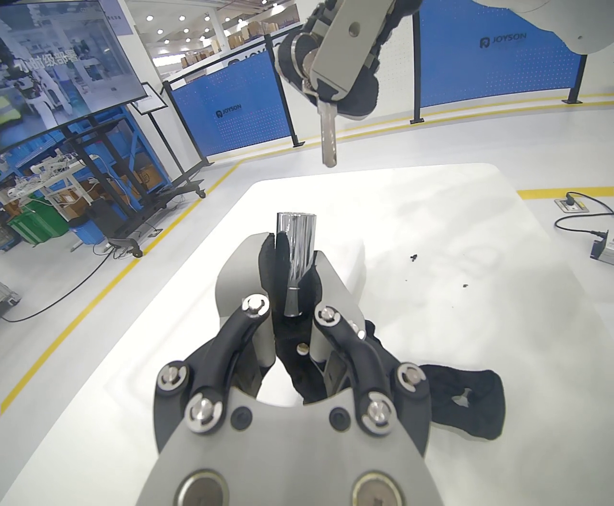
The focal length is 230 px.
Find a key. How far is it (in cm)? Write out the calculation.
Pixel: (328, 140)
Endpoints: (326, 103), (332, 167)
Apparent size = √((332 − 326)² + (167 − 103)²) = 64 px
Real size ≈ 3.1 cm
Depth = focal length × real size ÷ apparent size = 230 × 3.1 ÷ 64 = 11.1 cm
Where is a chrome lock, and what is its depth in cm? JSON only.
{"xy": [295, 235], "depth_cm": 11.5}
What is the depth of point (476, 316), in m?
0.244
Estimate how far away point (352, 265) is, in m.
0.293
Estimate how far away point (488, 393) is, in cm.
17.6
